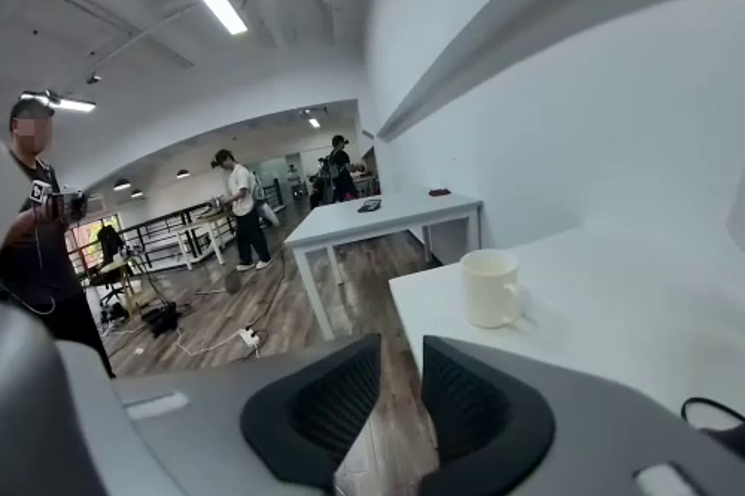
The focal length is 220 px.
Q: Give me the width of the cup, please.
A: 7.5 cm
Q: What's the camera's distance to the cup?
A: 28.1 cm
